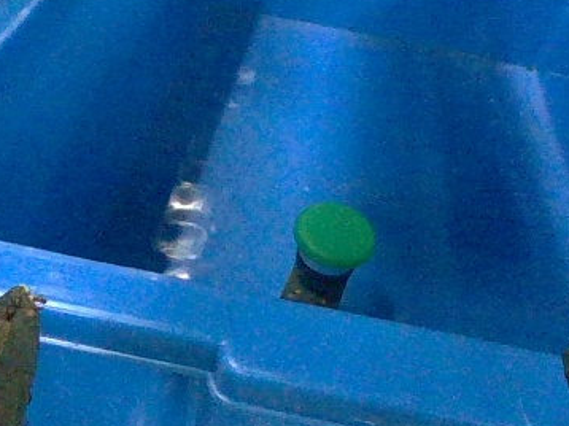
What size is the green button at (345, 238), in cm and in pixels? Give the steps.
Real span ≈ 3.8 cm
Opposite edges: (295, 224), (374, 246)
Apparent span = sqrt((374 - 295)^2 + (246 - 224)^2) = 82 px
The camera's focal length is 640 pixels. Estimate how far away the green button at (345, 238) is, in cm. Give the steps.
Depth = focal length * real span / apparent span = 640 * 3.8 / 82 = 29.7 cm
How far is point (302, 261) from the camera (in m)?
0.298
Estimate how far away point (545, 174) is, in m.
0.484
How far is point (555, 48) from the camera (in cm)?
56.0
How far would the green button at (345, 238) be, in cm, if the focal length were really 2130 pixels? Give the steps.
Depth = focal length * real span / apparent span = 2130 * 3.8 / 82 = 98.7 cm
